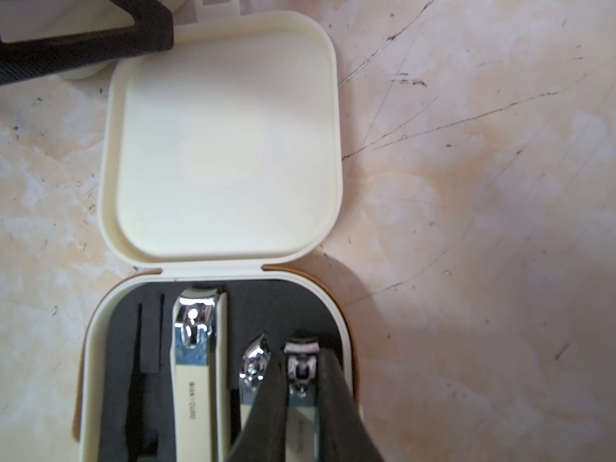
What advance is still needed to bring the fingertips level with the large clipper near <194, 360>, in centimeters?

1.0 cm

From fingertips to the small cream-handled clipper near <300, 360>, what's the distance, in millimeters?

9 mm

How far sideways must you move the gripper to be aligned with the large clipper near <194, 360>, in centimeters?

left 4.3 cm

